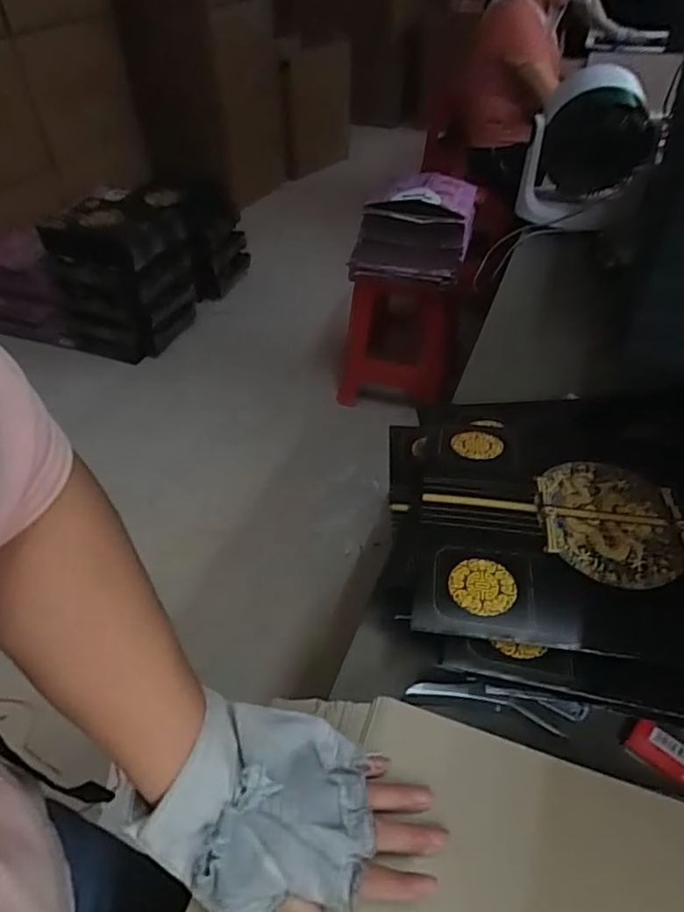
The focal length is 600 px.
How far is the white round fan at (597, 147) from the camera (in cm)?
123.2
